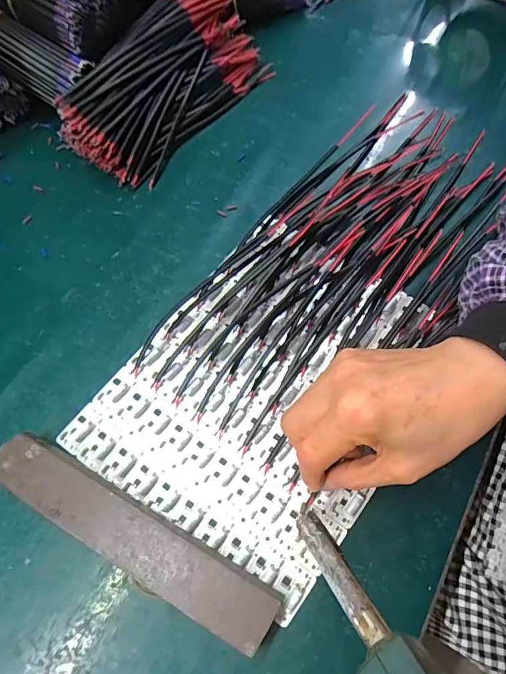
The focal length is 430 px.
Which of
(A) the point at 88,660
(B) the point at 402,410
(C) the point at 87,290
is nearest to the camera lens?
(B) the point at 402,410

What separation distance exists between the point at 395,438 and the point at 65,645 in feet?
0.76

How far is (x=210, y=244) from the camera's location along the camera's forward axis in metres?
0.38

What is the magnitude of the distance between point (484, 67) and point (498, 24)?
0.04 metres

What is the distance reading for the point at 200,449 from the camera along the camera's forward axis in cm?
29.5

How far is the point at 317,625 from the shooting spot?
240mm

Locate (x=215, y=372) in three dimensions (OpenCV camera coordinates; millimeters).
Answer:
(-25, 32, 321)

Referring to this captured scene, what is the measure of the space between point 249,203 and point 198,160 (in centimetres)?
6.7

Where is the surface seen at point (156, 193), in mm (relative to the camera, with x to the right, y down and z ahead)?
(-79, -117, 406)

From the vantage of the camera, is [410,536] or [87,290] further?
[87,290]

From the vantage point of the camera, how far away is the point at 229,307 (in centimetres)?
34.2

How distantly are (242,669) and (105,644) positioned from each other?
84 millimetres

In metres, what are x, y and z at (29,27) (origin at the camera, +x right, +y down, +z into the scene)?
(-0.179, -0.247, 0.417)

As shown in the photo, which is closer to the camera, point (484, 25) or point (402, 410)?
point (402, 410)

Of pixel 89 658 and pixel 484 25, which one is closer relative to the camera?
pixel 89 658

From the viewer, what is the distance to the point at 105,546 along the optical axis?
0.26 metres

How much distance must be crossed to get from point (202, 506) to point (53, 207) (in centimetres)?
28.6

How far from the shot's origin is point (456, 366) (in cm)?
21.8

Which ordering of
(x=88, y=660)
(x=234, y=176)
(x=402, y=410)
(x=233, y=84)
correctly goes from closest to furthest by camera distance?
1. (x=402, y=410)
2. (x=88, y=660)
3. (x=234, y=176)
4. (x=233, y=84)

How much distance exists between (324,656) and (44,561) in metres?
0.18

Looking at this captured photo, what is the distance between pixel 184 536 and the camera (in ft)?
0.84

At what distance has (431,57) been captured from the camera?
1.616 ft

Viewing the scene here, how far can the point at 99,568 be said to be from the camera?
0.27 meters
